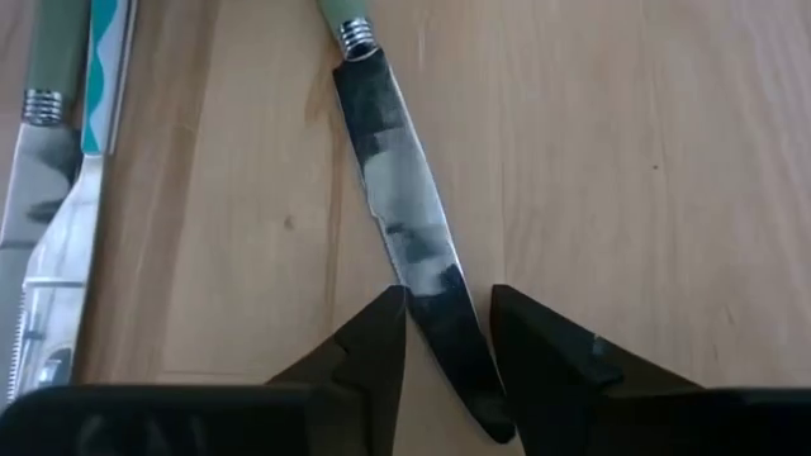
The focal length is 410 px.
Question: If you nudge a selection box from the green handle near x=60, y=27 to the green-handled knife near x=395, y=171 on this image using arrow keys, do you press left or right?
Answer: right

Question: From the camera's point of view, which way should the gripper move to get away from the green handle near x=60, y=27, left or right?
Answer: right

